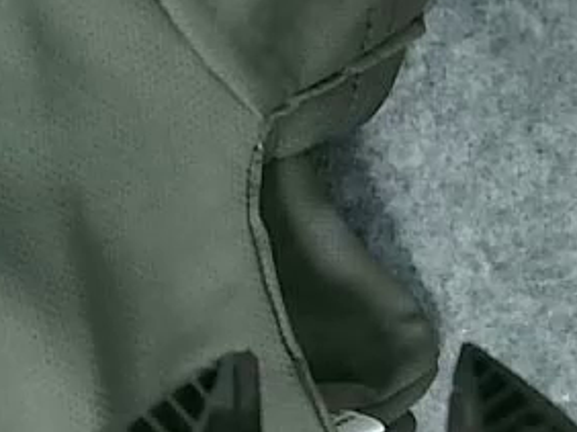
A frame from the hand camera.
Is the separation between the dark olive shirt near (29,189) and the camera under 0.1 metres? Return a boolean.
false
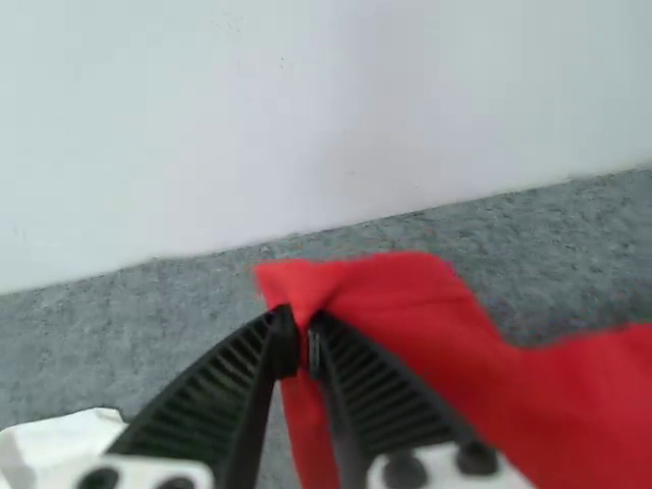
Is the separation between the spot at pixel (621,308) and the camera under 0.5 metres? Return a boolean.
true
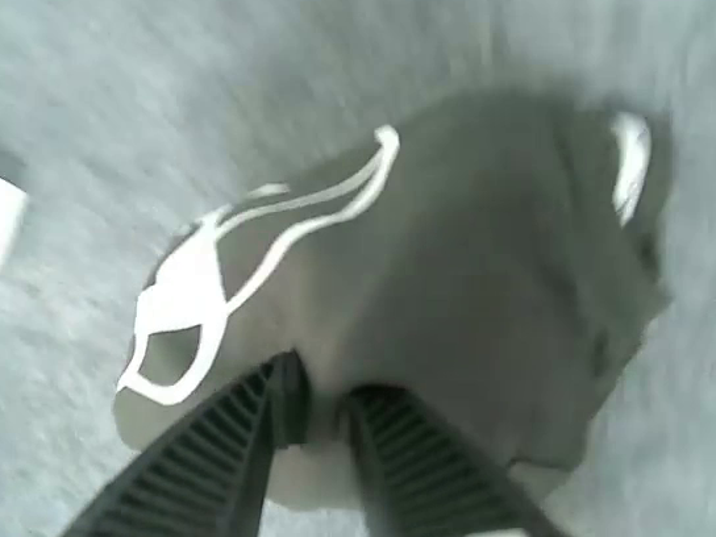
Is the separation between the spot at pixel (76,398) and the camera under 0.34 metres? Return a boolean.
true
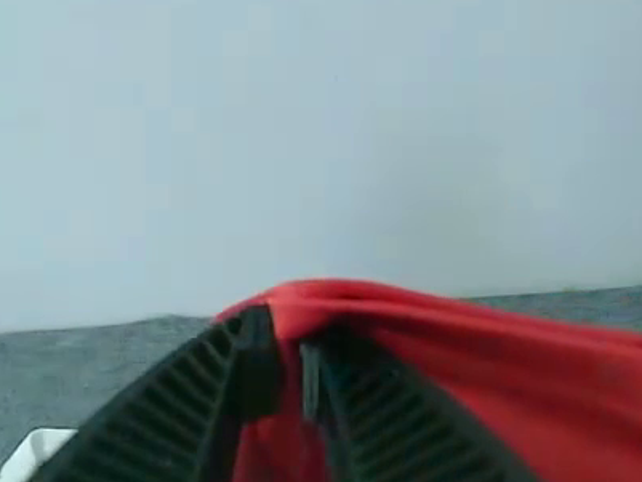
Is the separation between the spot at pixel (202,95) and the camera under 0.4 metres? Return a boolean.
false
